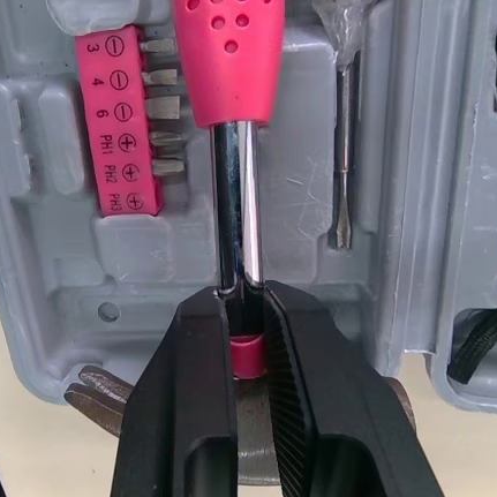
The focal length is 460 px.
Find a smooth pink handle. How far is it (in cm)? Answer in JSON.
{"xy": [230, 21], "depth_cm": 8.4}
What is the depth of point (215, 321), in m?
0.080
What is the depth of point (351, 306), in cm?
13.0
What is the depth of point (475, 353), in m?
0.125
